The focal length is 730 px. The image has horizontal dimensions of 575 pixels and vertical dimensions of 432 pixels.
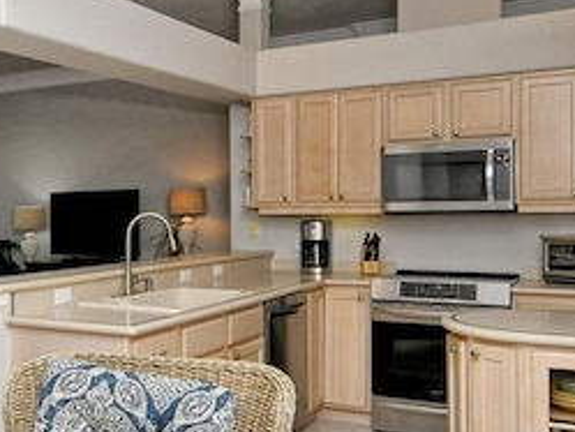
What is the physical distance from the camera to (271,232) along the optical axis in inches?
226

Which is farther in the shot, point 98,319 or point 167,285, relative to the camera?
point 167,285

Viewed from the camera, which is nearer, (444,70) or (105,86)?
(444,70)

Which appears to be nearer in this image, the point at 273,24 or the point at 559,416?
the point at 559,416

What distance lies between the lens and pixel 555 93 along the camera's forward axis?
4.73m

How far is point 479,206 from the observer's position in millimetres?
4845

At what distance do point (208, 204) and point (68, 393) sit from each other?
5432 millimetres

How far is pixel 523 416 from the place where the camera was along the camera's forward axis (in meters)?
2.79

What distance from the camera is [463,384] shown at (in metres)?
3.00

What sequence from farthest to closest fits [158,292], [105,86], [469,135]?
[105,86] → [469,135] → [158,292]

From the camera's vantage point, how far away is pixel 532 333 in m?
2.80

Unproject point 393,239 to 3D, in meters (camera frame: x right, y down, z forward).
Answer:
(0.72, 0.17, 5.48)

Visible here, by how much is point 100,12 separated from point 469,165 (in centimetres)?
251

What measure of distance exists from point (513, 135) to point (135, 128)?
157 inches

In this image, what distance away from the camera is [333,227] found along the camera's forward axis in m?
5.63

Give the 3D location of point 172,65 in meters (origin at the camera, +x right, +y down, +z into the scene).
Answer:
(-0.68, -0.86, 4.19)

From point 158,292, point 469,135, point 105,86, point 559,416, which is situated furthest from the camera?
point 105,86

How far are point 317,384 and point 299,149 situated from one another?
1625 mm

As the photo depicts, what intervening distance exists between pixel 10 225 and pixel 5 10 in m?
5.70

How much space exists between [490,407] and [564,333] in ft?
1.23

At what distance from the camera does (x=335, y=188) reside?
5.20 meters

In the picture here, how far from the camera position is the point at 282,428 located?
170 centimetres

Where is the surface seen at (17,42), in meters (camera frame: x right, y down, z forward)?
(-1.20, -0.77, 3.12)
